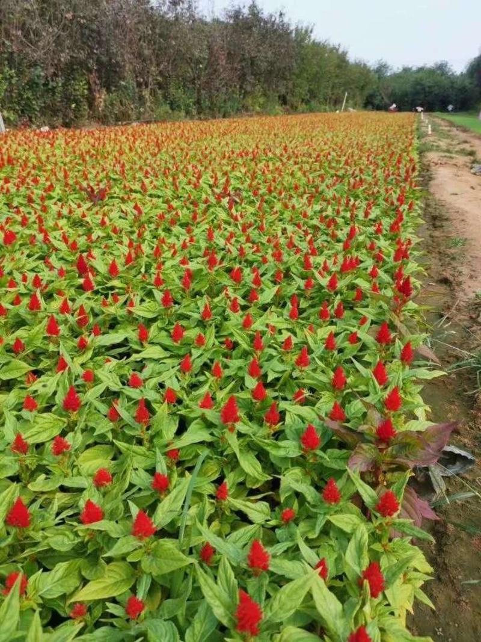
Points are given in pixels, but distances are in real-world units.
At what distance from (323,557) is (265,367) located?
3.08 feet

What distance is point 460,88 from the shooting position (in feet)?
184

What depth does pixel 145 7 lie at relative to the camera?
17.8 m

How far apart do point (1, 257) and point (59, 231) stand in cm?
55

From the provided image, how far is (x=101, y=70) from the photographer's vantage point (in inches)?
656

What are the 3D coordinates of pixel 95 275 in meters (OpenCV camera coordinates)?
(-1.01, -0.32, 3.23)

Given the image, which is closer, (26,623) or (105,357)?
(26,623)

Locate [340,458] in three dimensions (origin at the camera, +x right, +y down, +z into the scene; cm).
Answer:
(36, 50, 168)

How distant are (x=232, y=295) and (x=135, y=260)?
38.8 inches

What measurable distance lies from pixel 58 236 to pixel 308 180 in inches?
143

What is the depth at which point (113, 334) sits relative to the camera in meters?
2.42

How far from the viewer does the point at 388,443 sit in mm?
1631

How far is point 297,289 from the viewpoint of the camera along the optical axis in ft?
10.0

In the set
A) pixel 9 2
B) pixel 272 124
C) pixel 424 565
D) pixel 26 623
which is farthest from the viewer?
pixel 272 124

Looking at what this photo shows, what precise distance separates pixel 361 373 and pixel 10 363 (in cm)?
166

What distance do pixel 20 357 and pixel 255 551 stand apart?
1.59 metres

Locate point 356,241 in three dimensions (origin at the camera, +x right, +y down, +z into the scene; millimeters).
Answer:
(991, -679, 3959)

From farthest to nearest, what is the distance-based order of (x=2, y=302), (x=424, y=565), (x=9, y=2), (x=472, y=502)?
(x=9, y=2) → (x=2, y=302) → (x=472, y=502) → (x=424, y=565)

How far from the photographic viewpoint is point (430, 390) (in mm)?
2867

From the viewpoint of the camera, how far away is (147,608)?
1287mm

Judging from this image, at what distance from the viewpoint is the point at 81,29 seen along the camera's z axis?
15.7 metres

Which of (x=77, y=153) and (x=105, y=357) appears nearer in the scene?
(x=105, y=357)

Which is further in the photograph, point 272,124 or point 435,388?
point 272,124
